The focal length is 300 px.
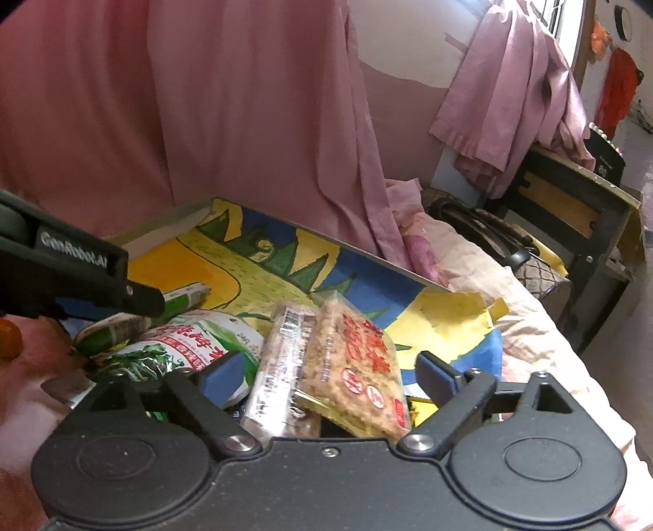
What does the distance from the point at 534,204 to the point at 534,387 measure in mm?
734

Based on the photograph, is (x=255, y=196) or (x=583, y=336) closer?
(x=255, y=196)

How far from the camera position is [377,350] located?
209 millimetres

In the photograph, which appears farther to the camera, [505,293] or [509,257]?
[509,257]

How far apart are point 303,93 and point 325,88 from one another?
0.045 metres

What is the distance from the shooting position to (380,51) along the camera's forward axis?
43.3cm

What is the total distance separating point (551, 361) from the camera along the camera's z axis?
247mm

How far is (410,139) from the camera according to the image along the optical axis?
56.8 cm

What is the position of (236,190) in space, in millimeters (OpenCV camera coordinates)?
(-134, -132, 412)

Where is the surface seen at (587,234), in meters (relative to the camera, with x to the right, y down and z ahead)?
(0.565, -0.104, 0.484)

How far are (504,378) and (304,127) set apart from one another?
385 mm

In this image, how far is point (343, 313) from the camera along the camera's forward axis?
0.203 metres

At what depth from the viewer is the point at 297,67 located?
0.339 m

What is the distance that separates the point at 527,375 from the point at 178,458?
0.942ft

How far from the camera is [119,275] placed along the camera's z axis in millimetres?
99

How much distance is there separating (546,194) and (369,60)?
1.705 feet

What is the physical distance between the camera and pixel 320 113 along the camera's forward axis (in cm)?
34.9

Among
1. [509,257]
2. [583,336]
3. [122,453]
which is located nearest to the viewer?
[122,453]

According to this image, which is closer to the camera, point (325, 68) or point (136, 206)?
point (325, 68)

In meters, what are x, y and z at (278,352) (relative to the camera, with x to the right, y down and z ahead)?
(-0.032, 0.043, 0.184)

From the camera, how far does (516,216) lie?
65.4 cm

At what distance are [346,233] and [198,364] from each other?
0.948 feet

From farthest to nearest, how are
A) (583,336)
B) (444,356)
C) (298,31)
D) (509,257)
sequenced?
(583,336) > (509,257) > (298,31) > (444,356)
